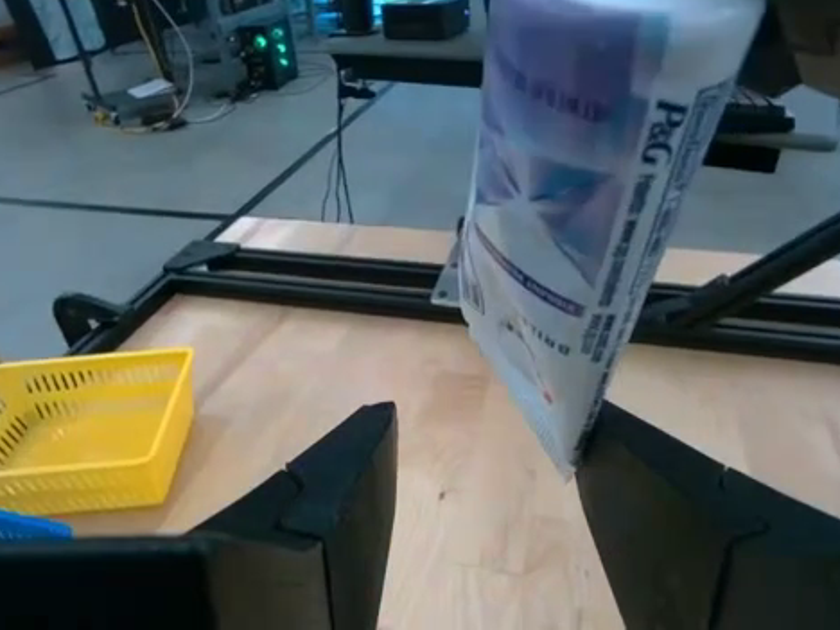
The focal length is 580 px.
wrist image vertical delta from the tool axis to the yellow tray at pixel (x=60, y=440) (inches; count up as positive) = -7.3
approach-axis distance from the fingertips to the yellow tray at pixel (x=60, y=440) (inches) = 11.1
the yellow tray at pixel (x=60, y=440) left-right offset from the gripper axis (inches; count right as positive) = -11.4
